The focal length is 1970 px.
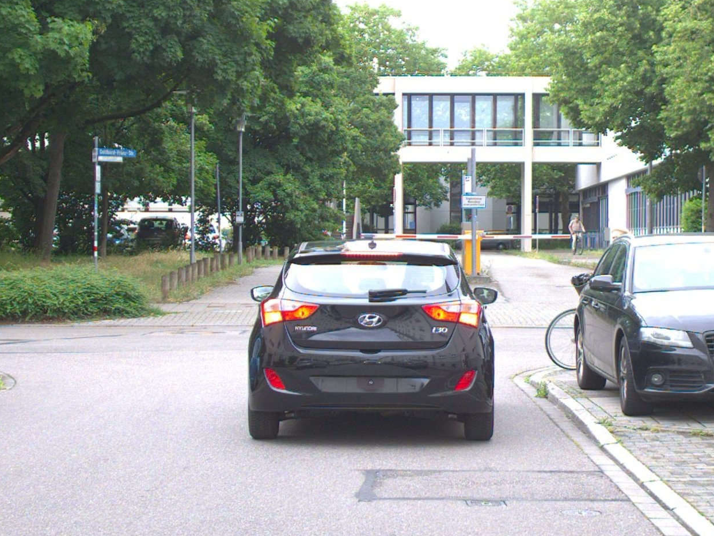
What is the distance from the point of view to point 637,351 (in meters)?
15.7

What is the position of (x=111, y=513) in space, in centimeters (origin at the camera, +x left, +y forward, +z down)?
(134, 1076, 132)

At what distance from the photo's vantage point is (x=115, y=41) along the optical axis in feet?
128

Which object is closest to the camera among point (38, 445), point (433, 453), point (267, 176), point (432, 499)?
point (432, 499)

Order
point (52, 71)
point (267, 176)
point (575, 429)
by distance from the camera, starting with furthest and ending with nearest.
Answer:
point (267, 176), point (52, 71), point (575, 429)

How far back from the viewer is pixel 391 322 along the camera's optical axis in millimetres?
13493

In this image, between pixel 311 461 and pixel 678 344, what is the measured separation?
11.6 feet

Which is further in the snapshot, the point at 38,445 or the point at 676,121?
the point at 676,121

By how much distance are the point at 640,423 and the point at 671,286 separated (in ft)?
8.24

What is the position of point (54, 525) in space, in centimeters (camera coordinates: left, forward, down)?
(160, 1046, 135)

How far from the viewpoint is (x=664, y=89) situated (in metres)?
56.9

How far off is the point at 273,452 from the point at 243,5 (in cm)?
2730

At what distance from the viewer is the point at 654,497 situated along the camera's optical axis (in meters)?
11.4

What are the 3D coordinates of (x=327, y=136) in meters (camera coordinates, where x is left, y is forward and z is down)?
(1.04, 69.42, -4.59)

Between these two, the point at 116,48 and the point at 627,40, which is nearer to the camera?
the point at 116,48

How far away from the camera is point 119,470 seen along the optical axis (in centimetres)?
1276

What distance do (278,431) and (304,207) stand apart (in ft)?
171

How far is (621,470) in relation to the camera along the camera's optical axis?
12748mm

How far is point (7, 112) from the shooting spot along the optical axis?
145 feet

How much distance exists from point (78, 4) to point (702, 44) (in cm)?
2055

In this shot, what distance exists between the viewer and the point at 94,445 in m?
14.3

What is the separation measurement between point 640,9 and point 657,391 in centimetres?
4353

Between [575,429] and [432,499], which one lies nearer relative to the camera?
[432,499]
